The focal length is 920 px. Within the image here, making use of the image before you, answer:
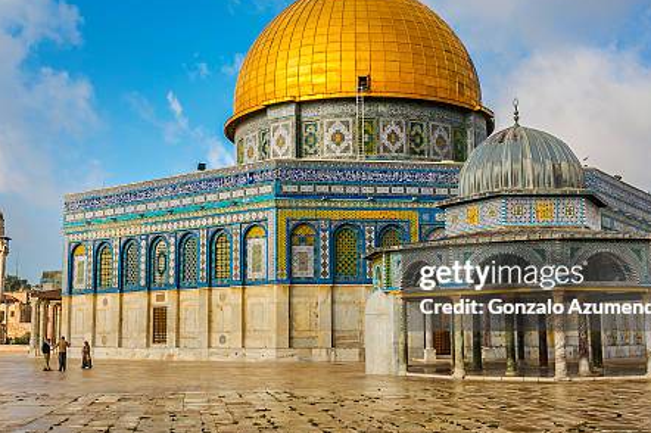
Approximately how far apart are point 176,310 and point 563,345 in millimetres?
20256

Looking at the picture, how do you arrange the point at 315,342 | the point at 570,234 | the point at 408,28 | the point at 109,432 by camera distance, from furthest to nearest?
the point at 408,28 > the point at 315,342 > the point at 570,234 > the point at 109,432

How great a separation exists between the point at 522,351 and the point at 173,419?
17.3 m

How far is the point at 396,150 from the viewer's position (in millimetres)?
39165

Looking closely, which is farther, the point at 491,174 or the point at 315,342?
the point at 315,342

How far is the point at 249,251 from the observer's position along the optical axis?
35829 millimetres

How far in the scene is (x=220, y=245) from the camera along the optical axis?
122ft

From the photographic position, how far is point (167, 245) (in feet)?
127

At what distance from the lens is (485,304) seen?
2582cm

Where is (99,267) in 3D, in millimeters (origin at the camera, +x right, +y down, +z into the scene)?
(-10118, 2270, 41389)

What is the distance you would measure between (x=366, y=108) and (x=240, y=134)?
7.01m

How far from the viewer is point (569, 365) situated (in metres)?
26.8

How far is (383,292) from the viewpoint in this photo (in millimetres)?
24239

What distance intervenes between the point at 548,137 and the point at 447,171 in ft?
37.6

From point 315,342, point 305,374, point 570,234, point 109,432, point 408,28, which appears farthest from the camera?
point 408,28

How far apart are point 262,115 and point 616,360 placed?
18.4 meters

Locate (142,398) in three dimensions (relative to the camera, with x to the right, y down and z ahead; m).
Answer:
(-3.50, 3.46, 17.71)

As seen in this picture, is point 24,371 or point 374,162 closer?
point 24,371

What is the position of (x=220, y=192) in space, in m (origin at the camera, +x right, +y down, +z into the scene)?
(-4.23, -0.98, 37.06)

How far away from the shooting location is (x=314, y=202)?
3509 cm

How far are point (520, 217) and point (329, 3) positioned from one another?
21.3 m

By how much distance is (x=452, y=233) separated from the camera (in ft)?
81.8

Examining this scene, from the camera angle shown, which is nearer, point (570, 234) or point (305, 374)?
point (570, 234)
